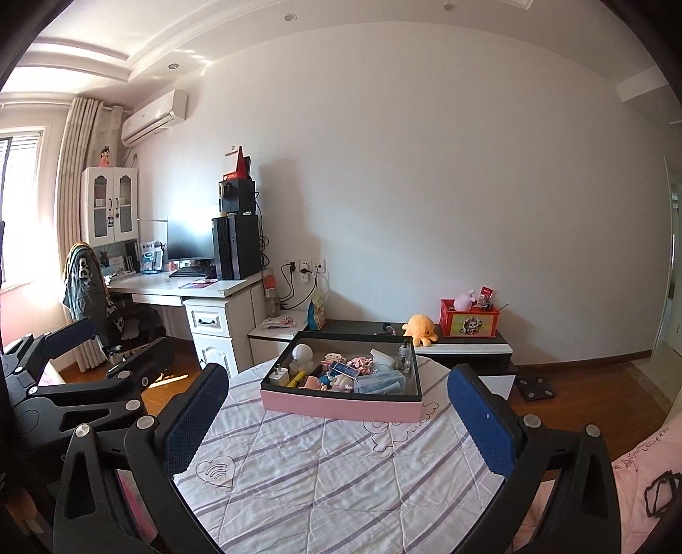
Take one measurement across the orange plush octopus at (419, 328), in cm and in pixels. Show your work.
True size: about 18.5 cm
Endpoints: (409, 318), (433, 343)
Size in pixels = sqrt((433 - 409)^2 + (343 - 318)^2) = 35 px
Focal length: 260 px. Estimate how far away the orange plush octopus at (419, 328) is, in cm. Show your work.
Depth = focal length * true size / size in pixels = 260 * 18.5 / 35 = 137.4 cm
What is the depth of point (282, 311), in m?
1.73
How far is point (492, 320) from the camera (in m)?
1.31
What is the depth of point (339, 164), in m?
1.49
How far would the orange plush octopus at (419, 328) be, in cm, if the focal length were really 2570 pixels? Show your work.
Depth = focal length * true size / size in pixels = 2570 * 18.5 / 35 = 1358.4 cm
